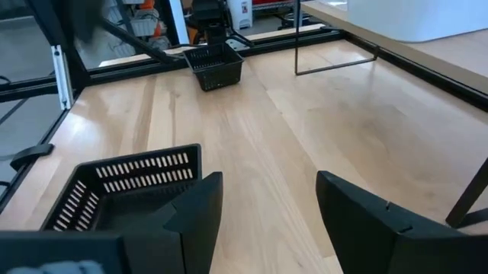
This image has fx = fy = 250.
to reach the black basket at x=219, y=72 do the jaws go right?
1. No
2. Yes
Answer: 1
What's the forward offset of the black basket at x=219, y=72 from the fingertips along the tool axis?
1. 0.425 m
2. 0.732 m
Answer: 1
